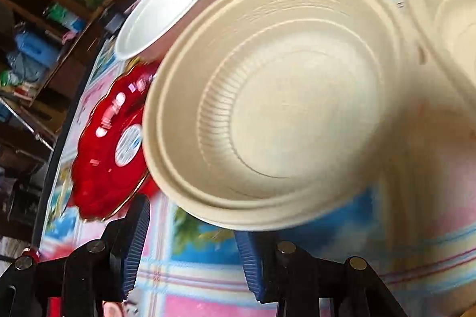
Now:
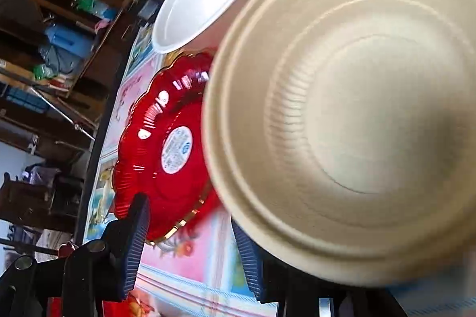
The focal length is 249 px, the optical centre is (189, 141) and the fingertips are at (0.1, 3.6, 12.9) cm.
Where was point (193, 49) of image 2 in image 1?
[148, 57]
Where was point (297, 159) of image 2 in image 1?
[222, 151]
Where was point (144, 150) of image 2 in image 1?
[100, 147]
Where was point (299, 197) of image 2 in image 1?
[222, 181]
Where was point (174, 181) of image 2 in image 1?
[125, 172]
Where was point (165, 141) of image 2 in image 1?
[119, 138]
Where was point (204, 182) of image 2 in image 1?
[147, 170]
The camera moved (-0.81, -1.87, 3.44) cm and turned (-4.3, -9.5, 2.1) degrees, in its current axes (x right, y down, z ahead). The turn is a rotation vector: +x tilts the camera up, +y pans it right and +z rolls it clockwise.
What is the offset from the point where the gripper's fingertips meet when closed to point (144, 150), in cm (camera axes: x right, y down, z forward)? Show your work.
Same point in image 1: (100, 147)
Lens distortion: small
Without the rotation = (100, 147) rotated by (4.3, 9.5, -2.1) degrees = (144, 131)
Parallax in y = 131 - 150 = -19 px
Pixels from centre = 131 - 141 = -10 px
Depth = (focal length · move down - pixels from centre · move ahead) / parallax = (249 · (-1.87) - (-10) · 3.44) / (-19) = (-465.63 - (-34.4)) / (-19) = -431.23 / (-19) = 22.7 cm
Right of the camera = (x - centre x) · depth / focal length = (144 - 189) · 22.7 / 249 = -4.1 cm
Down from the camera = (y - centre y) · depth / focal length = (150 - 141) · 22.7 / 249 = 0.8 cm
Offset = (right, down, depth) - fingertips = (-4.1, 0.8, 22.7) - (0.1, 3.6, 12.9) = (-4.2, -2.8, 9.8) cm
Between the fingers? no
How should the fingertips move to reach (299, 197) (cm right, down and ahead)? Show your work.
Same point in image 1: (222, 181)
Lens distortion: too large to triangulate
Depth ≈ 11.1 cm
Right of the camera ≈ 5.4 cm
Down from the camera ≈ 2.7 cm
Offset = (right, down, depth) - fingertips = (5.4, 2.7, 11.1) - (0.1, 3.6, 12.9) = (5.3, -0.9, -1.8) cm
Between the fingers? no
